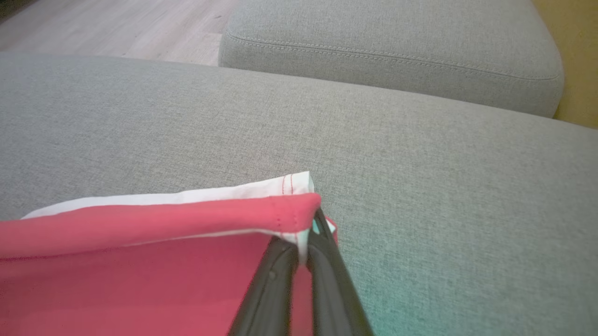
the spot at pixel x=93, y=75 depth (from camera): 24 cm
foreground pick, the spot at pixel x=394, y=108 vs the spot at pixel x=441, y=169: The spot at pixel x=441, y=169
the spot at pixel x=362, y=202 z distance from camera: 15 cm
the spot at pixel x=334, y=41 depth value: 33 cm
